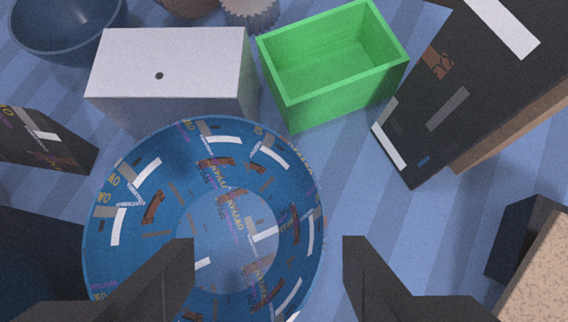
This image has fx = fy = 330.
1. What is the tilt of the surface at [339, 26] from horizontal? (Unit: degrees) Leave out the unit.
90
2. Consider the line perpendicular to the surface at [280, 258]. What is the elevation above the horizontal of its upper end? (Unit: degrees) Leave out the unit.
35
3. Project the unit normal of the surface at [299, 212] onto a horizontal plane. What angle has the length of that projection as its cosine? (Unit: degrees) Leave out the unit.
30
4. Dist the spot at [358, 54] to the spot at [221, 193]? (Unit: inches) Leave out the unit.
6.4
